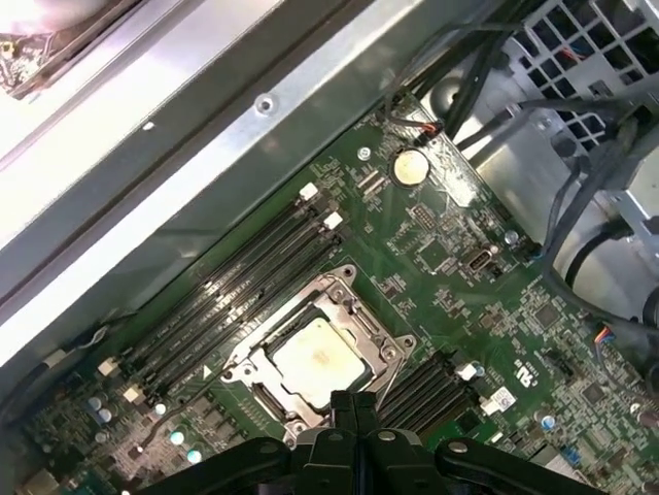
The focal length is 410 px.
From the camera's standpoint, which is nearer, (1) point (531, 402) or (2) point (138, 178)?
(2) point (138, 178)

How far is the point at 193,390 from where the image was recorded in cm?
24.2

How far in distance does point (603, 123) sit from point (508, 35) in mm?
73

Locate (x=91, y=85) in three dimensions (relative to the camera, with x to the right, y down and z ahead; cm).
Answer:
(-14.8, -10.5, 25.3)

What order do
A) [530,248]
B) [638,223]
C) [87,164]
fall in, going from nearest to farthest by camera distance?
[638,223], [530,248], [87,164]

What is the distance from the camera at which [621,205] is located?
0.558ft

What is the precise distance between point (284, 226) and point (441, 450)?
0.155 m

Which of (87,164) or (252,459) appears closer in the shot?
(252,459)

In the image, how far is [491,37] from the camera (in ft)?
0.784

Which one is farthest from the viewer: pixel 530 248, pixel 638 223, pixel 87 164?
pixel 87 164

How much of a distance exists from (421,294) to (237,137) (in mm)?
179

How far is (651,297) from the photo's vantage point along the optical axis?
0.783 ft

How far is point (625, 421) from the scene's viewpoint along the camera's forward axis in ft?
0.830

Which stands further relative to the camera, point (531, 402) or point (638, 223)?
point (531, 402)

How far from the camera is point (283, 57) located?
8.8 cm

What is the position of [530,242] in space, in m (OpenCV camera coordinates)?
(0.122, -0.006, 0.243)

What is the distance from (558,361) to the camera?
240 mm

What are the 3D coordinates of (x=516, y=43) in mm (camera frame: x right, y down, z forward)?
(109, -120, 233)

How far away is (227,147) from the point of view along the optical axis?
0.090m

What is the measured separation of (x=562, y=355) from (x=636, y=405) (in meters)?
0.059

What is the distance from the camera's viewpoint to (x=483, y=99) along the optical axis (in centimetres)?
25.5

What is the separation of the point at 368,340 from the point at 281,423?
71mm

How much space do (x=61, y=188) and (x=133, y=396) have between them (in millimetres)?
140
